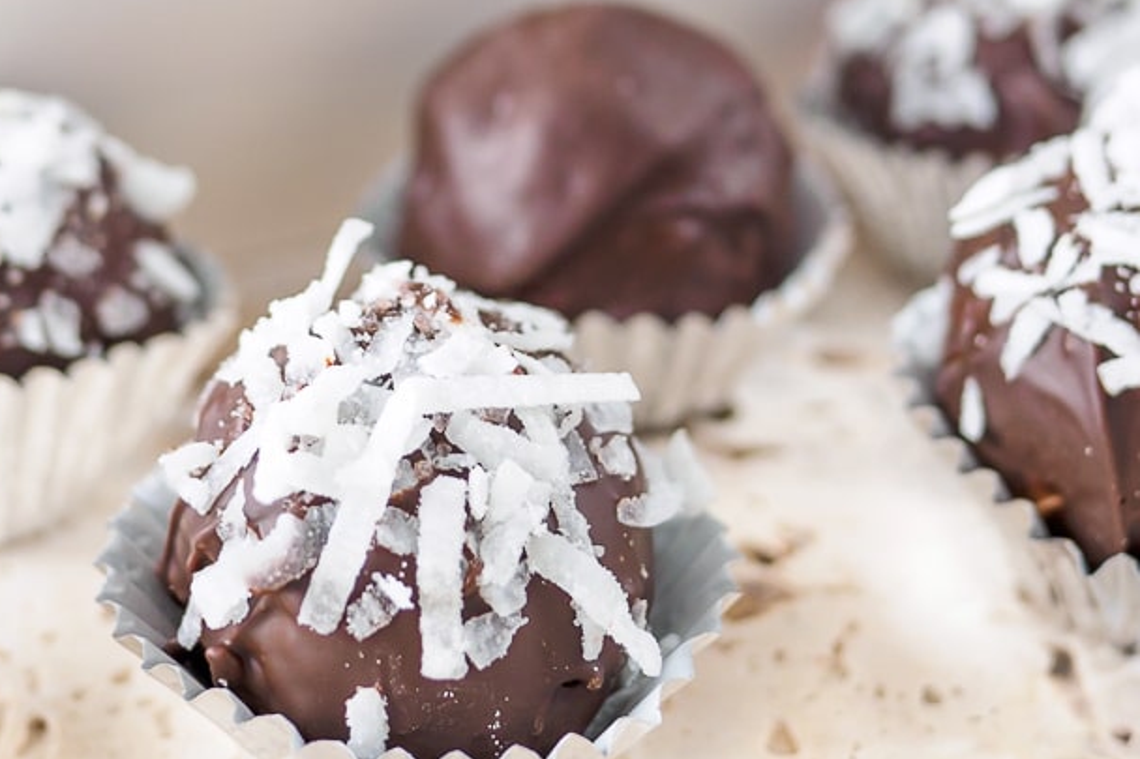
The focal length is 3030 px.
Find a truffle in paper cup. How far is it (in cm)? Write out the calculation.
Pixel: (417, 553)
Opposite edges: (169, 458), (687, 660)
Size in pixels = √((687 − 169)² + (660 − 458)²) = 556 px
Real size ≈ 4.2 cm
Depth = focal length × real size ÷ size in pixels = 3030 × 4.2 ÷ 556 = 22.9 cm
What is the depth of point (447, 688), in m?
0.22
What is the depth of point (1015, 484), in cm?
25.1
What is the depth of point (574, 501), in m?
0.23
